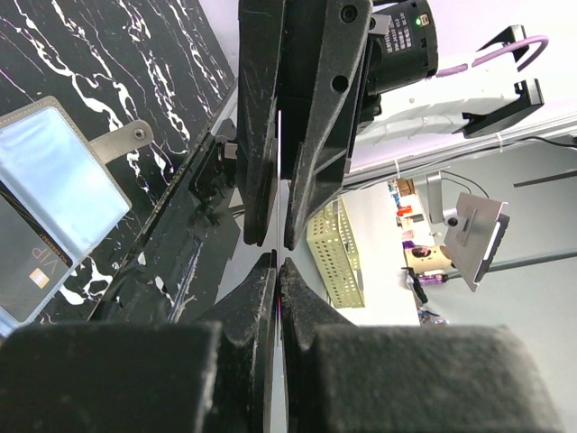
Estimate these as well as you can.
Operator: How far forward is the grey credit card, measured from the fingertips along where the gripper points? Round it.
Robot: The approach depth from the fingertips to the grey credit card is about 3 centimetres.
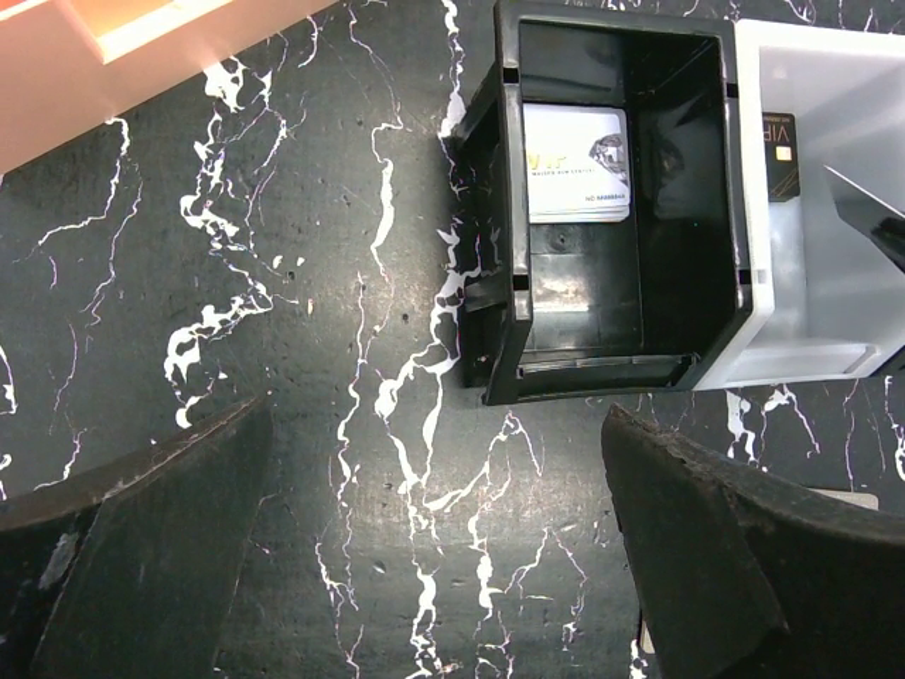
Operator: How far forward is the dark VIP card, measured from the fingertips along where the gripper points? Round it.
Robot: The approach depth from the fingertips to the dark VIP card is about 24 centimetres.
